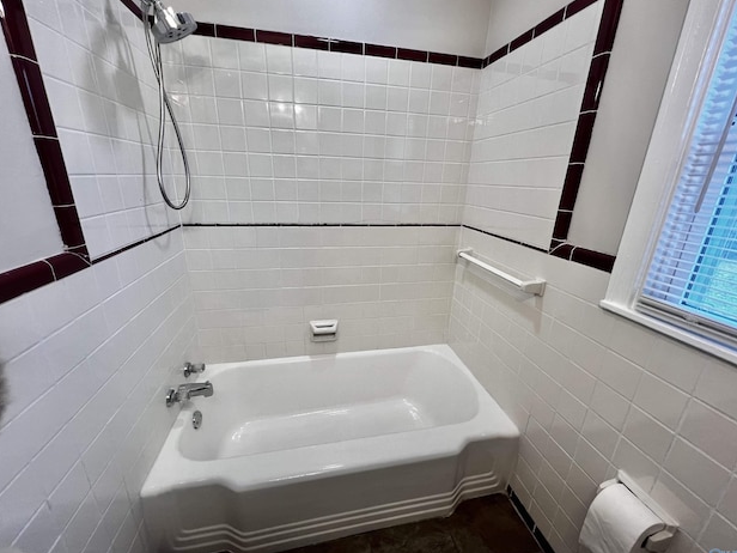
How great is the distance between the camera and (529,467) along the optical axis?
3.97 ft

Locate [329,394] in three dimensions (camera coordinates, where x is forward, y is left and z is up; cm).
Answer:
(173, 22, -68)

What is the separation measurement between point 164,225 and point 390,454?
49.3 inches

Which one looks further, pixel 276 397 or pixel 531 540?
pixel 276 397

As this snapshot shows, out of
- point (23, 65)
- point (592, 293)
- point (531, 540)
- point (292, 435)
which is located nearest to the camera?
point (23, 65)

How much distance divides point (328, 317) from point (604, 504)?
1.29 metres

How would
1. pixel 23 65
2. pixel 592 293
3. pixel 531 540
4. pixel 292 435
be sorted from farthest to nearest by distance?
pixel 292 435, pixel 531 540, pixel 592 293, pixel 23 65

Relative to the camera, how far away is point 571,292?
0.97 m

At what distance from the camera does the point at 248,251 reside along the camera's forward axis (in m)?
1.49

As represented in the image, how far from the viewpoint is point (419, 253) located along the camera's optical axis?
1646mm

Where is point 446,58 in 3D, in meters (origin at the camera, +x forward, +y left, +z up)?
(1.39, -0.37, 1.01)

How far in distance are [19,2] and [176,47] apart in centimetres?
72

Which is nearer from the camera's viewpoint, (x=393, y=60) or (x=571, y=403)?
(x=571, y=403)

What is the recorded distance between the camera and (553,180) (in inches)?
40.6

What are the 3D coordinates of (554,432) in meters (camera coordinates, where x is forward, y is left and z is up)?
(1.07, -0.67, -0.56)

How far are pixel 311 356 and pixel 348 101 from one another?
51.7 inches

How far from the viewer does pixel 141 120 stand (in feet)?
3.50

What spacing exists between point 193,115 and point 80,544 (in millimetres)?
1421

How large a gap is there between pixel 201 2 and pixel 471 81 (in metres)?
1.18

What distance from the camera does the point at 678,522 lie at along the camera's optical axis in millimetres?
691

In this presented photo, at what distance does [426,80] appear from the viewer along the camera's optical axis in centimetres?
140

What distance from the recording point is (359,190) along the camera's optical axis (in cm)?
149
